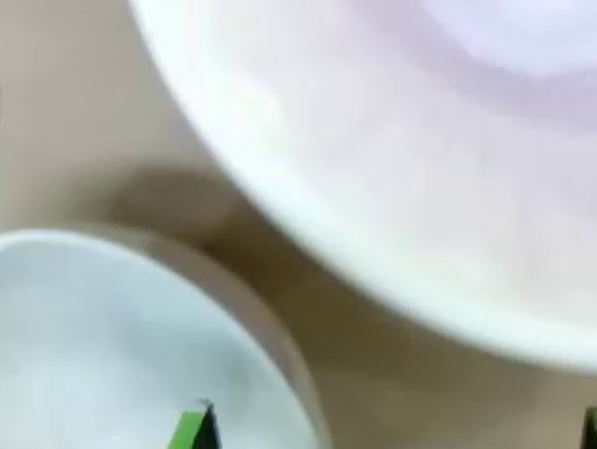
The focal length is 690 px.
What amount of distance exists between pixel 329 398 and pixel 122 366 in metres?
0.060

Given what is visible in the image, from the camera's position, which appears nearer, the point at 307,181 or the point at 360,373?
the point at 307,181

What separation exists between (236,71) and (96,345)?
14.8 centimetres

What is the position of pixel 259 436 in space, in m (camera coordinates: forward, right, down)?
(0.179, -0.011, 0.056)

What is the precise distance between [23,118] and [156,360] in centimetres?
7.7

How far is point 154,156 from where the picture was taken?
0.176 meters

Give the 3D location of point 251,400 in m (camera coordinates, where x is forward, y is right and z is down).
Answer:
(0.180, -0.013, 0.047)

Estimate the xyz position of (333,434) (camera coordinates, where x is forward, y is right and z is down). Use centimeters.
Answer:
(18.6, 0.9, 5.8)

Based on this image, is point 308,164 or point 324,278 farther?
point 324,278

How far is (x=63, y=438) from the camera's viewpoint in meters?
0.198

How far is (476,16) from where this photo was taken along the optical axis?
144mm

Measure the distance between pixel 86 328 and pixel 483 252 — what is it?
14.8 centimetres

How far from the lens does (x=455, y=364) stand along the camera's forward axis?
0.172 m

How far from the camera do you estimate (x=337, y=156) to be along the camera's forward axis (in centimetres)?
6.2

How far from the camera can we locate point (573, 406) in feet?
0.549

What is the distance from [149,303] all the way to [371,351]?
0.196 feet

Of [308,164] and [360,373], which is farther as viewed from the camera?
[360,373]

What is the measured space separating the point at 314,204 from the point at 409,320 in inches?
4.70

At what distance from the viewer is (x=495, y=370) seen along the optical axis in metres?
0.170

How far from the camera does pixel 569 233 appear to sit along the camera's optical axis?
0.068 m

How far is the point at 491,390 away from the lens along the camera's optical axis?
0.171 metres
